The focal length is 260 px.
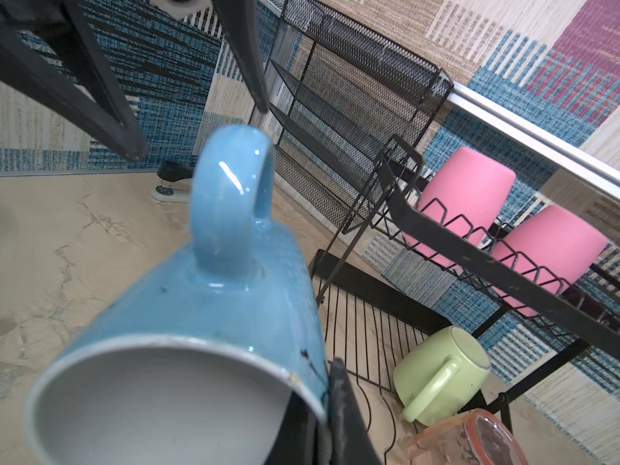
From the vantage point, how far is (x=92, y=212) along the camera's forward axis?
383mm

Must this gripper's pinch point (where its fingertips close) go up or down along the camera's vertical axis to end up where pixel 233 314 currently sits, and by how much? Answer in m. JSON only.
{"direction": "up", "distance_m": 0.029}

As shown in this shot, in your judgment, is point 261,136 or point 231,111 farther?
point 231,111

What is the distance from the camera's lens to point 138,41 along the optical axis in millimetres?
450

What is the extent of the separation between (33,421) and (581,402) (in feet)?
2.609

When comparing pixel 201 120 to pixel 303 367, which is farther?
pixel 201 120

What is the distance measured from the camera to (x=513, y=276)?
193mm

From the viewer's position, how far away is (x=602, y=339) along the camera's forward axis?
0.205 m

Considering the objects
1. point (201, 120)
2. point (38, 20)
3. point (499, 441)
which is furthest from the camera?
point (201, 120)

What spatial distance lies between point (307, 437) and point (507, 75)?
0.616m

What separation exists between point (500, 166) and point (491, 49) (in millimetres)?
370

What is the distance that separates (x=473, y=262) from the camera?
0.194 meters

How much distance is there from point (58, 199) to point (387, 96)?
603mm

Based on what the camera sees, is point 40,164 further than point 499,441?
Yes

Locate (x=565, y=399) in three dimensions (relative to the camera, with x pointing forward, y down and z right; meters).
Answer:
(0.512, 0.316, 0.521)

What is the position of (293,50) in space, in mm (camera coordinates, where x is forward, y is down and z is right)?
(645, -419, -40)

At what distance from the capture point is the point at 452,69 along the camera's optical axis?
49.9 cm

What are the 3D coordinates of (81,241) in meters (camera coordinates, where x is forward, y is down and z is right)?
(0.341, 0.011, -0.288)

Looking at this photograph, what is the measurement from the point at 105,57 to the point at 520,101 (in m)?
0.598

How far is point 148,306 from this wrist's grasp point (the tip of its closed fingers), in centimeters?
6.2

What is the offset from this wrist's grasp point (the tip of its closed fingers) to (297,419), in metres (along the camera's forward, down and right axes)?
(-0.026, -0.004, -0.008)

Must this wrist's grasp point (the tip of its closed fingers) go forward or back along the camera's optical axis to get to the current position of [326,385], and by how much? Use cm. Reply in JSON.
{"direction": "back", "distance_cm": 1.8}

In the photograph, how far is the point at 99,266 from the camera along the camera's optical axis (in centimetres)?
32.8

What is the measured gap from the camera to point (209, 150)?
7.5 cm

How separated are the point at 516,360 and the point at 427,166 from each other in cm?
43.5

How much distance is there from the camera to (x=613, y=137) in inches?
15.91

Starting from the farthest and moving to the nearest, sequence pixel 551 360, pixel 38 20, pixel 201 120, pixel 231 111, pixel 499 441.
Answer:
1. pixel 231 111
2. pixel 201 120
3. pixel 551 360
4. pixel 499 441
5. pixel 38 20
